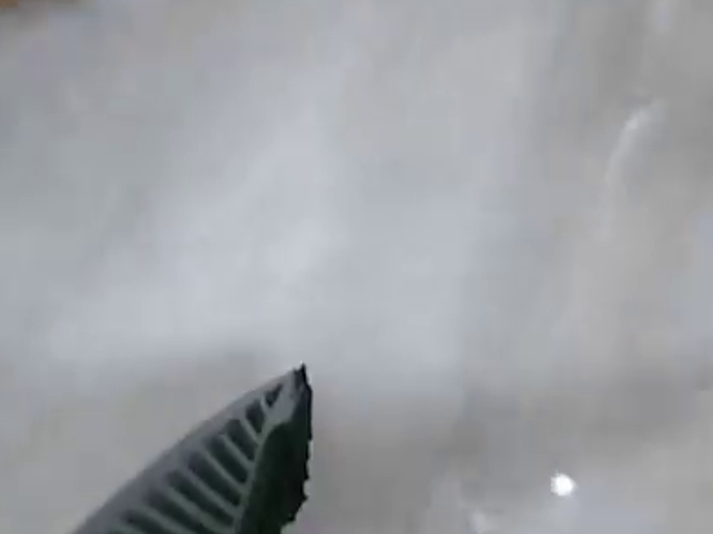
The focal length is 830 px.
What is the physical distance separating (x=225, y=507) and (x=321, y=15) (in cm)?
7.0

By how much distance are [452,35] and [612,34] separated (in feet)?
0.076

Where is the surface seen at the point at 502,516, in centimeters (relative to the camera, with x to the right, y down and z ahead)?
(2.6, 4.4, 14.6)

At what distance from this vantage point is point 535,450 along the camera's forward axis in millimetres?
142

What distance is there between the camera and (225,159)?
5.13 inches

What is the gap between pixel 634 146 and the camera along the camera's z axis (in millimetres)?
126

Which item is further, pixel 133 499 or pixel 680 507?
pixel 680 507

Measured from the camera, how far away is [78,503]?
0.151 meters

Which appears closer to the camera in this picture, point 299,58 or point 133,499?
point 133,499

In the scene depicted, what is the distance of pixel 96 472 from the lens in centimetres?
14.9

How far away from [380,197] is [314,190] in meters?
0.011

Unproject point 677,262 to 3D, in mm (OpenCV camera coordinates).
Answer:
(51, -1, 130)

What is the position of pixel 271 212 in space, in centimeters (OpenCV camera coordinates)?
(-1.3, -0.9, 13.2)

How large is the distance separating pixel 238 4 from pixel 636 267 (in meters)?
0.073

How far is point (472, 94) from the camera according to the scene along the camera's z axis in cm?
12.5

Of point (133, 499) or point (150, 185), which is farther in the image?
point (150, 185)

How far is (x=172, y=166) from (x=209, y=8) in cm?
2.5

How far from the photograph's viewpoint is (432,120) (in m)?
0.126

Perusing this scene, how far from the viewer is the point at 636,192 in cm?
12.8

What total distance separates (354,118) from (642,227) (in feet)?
0.157

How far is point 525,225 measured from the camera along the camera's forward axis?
0.130m
